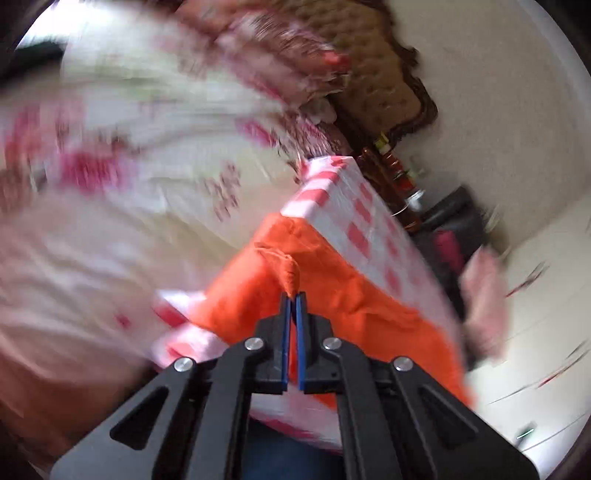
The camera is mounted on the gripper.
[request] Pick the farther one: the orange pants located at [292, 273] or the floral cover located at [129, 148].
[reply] the floral cover
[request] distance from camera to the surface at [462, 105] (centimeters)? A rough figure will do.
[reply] 99 centimeters
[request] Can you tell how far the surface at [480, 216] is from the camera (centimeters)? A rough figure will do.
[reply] 108 centimeters
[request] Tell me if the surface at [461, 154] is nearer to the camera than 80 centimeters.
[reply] no
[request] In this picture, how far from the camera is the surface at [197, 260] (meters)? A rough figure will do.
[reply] 0.30 meters
